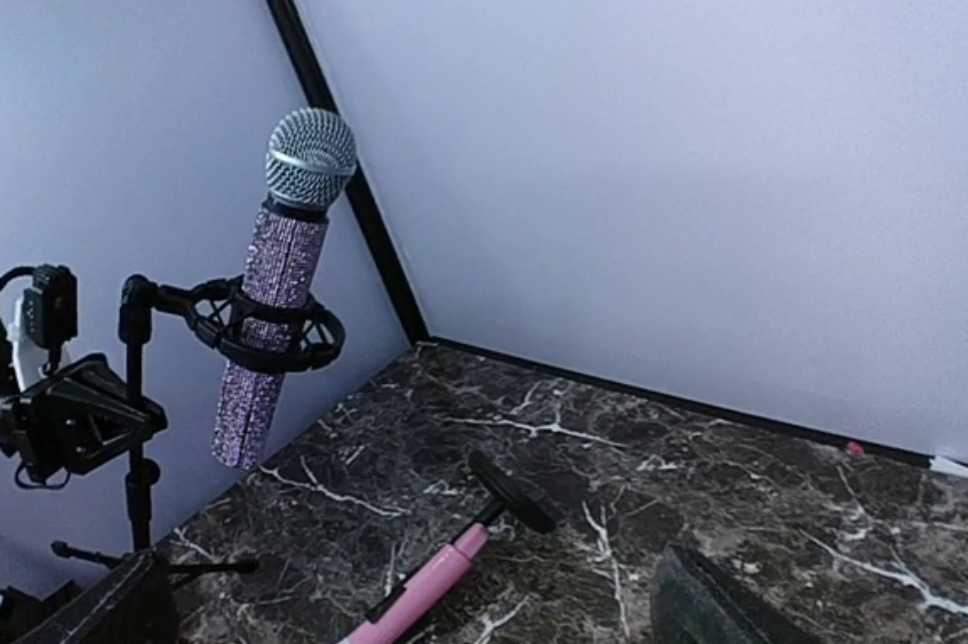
Question: Figure out the distance from the fingertips to the microphone located at (280, 280).
A: 0.530 metres
B: 2.558 metres
C: 0.241 metres
D: 1.164 metres
Answer: C

